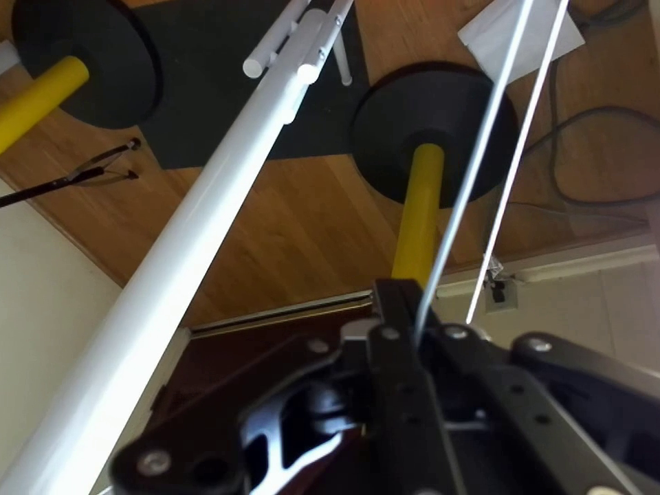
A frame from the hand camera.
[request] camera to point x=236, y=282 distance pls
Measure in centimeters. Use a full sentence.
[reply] From the viewpoint of this photo, point x=236, y=282 is 170.0 cm away.
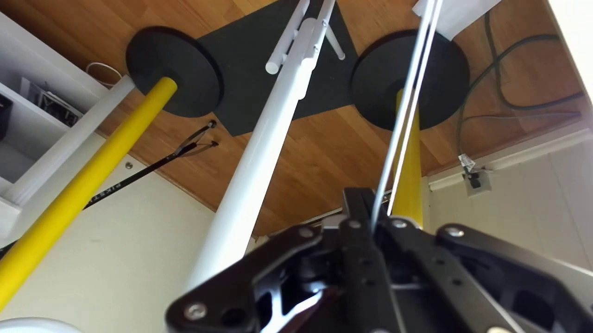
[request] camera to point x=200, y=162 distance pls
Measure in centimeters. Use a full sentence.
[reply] From the viewpoint of this photo, point x=200, y=162 is 160.6 cm away.
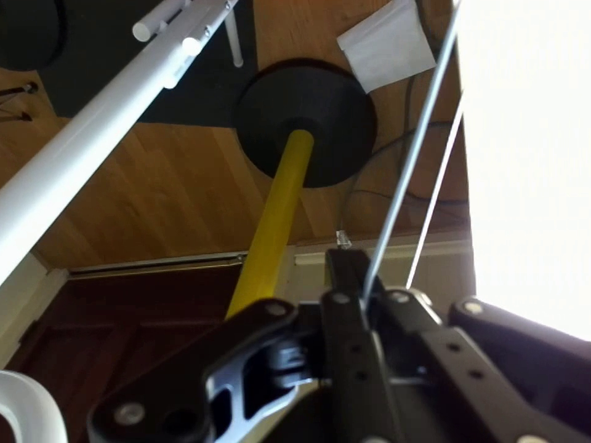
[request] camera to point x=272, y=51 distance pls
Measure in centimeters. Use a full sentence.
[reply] From the viewpoint of this photo, point x=272, y=51 is 103.8 cm away.
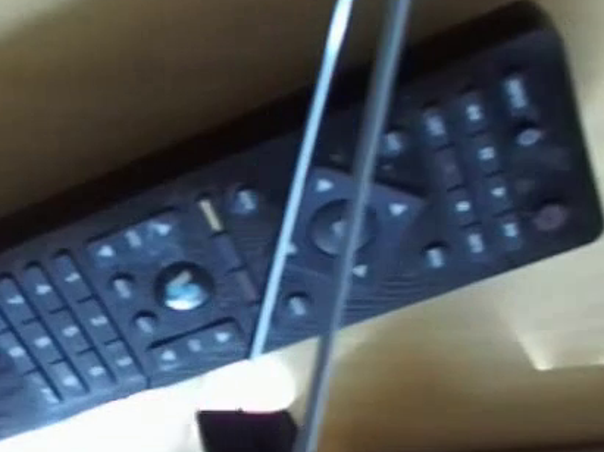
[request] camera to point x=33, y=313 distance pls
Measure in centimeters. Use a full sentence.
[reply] From the viewpoint of this photo, point x=33, y=313 is 23.9 cm away.
